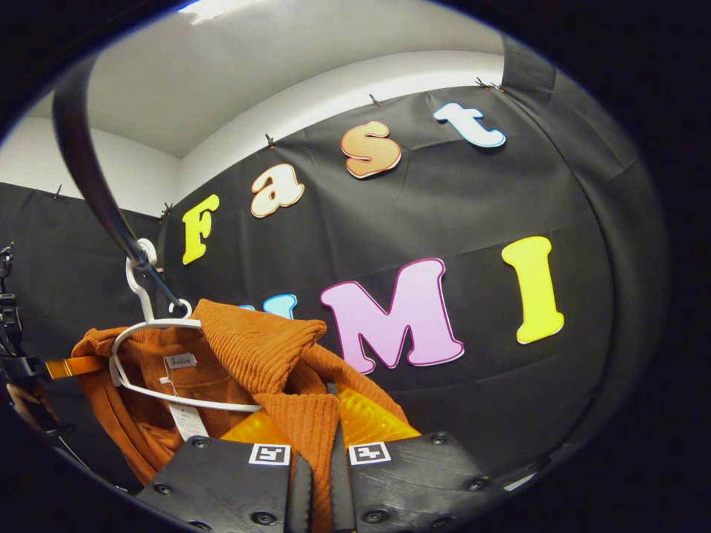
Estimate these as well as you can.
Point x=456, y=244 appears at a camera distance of 56.0 cm.
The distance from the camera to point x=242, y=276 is 74.5 cm.
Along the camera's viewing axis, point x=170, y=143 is 139.8 cm out.
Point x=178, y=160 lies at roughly 161.8 cm from the camera.
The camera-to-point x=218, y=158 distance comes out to 140.6 cm.
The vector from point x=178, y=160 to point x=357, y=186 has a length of 215.4 cm.
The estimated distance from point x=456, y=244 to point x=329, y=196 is 41.5 cm.
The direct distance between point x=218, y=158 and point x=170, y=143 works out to 76.3 cm.
